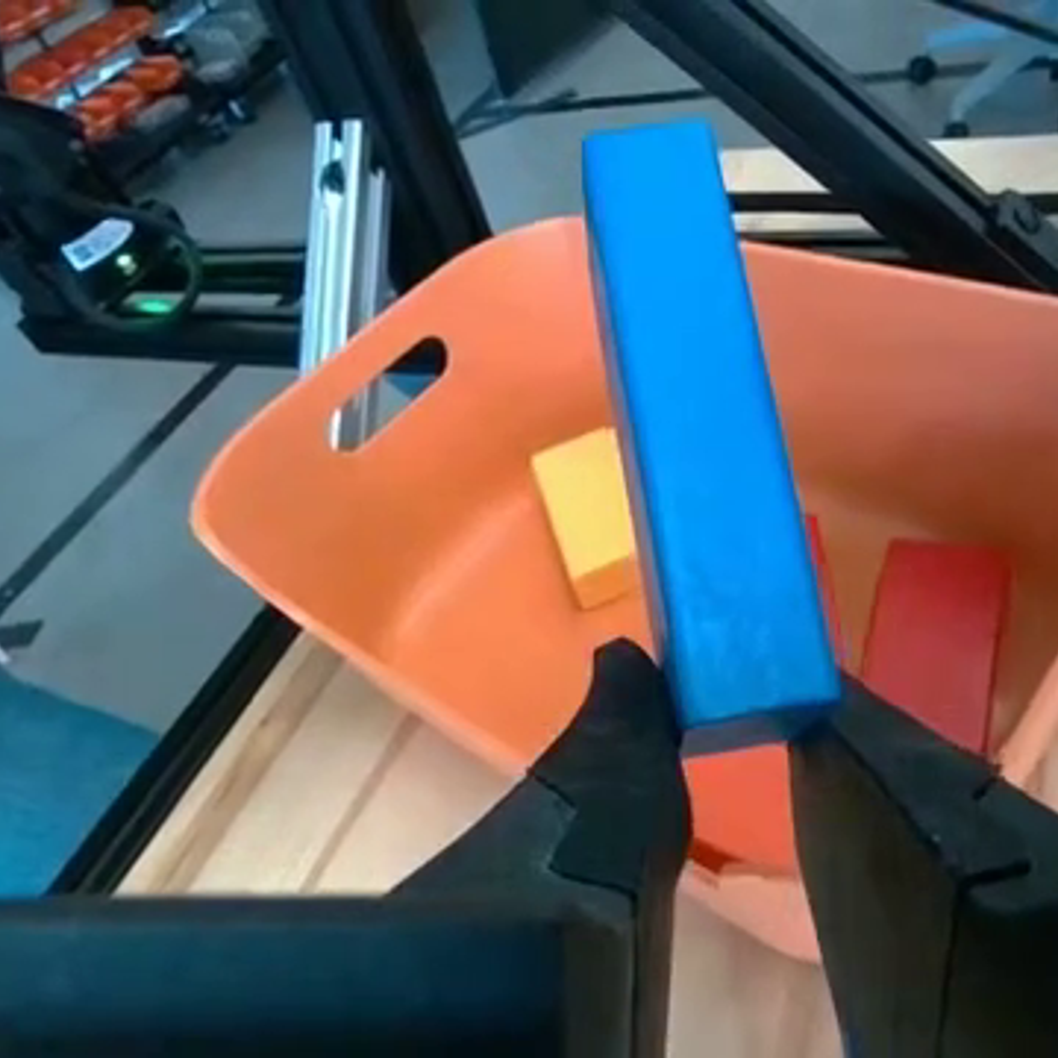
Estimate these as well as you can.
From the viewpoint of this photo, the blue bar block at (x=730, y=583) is 8.5 centimeters away.
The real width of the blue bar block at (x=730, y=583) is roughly 1.5 centimeters.
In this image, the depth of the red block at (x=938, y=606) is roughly 24.4 centimeters.
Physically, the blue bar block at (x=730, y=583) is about 6.2 centimeters in length.
